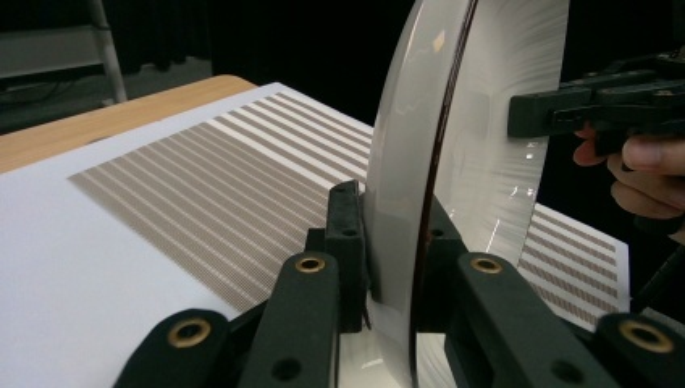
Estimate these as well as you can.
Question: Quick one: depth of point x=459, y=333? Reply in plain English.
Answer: About 7.3 centimeters from the camera.

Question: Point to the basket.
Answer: I'd need a view that shows the basket, and this one doesn't.

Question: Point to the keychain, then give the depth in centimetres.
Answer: This photo doesn't show any keychain.

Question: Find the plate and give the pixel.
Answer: x=404, y=201

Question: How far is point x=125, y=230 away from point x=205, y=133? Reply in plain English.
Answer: I get 15.3 centimeters.

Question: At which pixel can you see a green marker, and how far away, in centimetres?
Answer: I can't tell, because I don't see any green marker.

